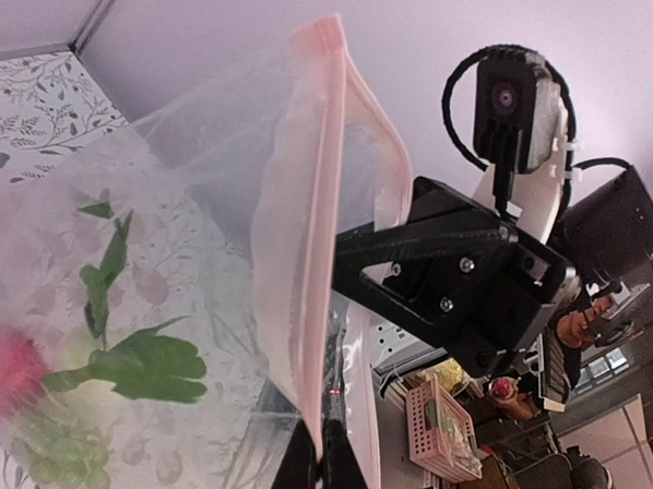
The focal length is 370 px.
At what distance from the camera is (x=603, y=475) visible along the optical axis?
1063 mm

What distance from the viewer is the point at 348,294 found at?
146 millimetres

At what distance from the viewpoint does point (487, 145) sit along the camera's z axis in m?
0.156

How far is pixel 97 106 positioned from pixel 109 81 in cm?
12.1

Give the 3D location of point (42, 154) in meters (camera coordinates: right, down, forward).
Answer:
(-0.407, -0.130, 0.415)

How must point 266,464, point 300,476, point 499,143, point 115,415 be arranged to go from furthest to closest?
point 266,464, point 115,415, point 499,143, point 300,476

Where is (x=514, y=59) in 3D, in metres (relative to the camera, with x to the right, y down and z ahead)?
(0.078, -0.076, 0.128)

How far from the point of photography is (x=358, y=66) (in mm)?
554

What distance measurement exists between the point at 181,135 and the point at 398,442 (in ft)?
2.512

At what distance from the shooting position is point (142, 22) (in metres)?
0.566

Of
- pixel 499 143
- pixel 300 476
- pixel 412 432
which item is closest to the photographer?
pixel 300 476

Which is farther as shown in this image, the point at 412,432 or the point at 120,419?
the point at 412,432

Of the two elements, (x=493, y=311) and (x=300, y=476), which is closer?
(x=300, y=476)

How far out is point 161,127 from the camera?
0.571 m

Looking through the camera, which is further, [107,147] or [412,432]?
[412,432]

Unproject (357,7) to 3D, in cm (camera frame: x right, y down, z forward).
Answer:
(5.1, -37.6, 50.8)

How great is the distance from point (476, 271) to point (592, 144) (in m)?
0.583

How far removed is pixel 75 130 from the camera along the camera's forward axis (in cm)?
48.8

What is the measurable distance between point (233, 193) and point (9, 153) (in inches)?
14.67

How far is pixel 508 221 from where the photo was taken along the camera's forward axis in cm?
17.2

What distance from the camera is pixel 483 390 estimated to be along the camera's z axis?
1.290 m

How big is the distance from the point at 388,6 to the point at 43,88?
0.581 meters

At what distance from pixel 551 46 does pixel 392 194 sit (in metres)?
0.561
